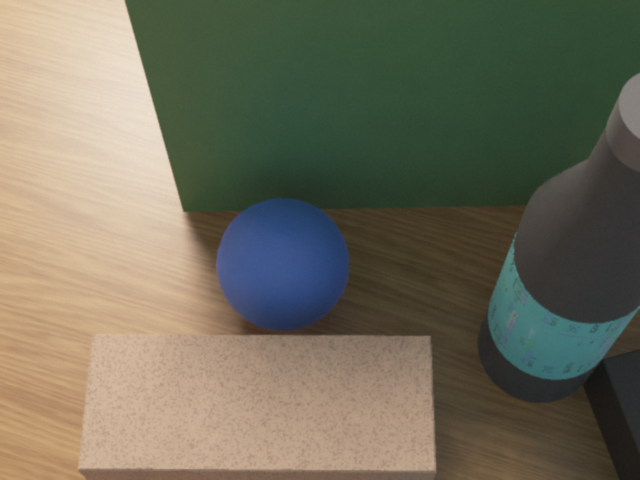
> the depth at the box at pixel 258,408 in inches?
Estimated at 18 inches.
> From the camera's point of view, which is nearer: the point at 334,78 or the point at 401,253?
The closer one is the point at 334,78.
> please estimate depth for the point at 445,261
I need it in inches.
The point at 445,261 sits about 22 inches away.
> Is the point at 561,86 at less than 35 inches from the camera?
yes
